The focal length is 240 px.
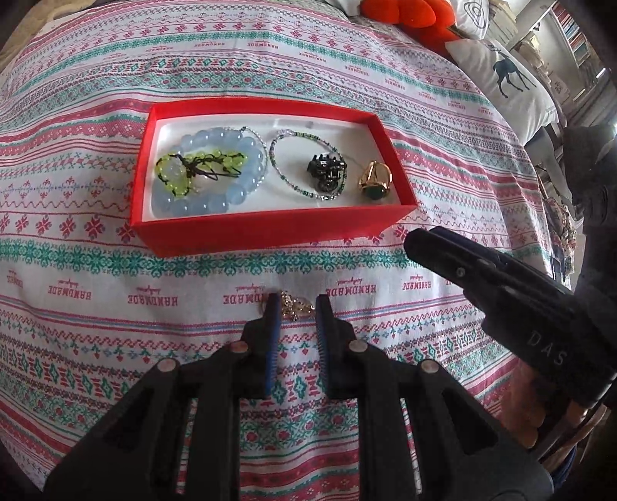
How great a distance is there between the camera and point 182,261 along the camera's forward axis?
141mm

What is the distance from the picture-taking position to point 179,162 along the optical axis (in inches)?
4.53

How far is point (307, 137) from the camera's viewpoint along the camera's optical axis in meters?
0.162

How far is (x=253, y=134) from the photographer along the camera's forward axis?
0.482 ft

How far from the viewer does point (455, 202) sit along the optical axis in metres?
0.248

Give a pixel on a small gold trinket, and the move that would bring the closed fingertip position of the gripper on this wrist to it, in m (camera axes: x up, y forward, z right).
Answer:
[295,306], offset (-0.008, 0.025, -0.002)

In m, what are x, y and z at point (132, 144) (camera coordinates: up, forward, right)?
(0.083, 0.151, -0.140)

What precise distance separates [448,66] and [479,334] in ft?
1.501

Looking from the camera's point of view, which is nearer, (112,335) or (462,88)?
(112,335)

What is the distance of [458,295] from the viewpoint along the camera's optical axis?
0.674ft

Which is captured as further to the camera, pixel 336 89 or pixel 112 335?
pixel 336 89

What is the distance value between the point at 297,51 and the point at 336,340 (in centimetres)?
32.9

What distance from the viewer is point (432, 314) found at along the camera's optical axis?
0.626 feet

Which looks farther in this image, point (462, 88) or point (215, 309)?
point (462, 88)

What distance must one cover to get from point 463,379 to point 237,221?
0.838 ft

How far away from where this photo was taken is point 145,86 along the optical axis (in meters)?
0.156

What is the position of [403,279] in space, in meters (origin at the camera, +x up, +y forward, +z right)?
(-0.031, 0.182, 0.088)

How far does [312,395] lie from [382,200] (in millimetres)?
144

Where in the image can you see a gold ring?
(375, 180)
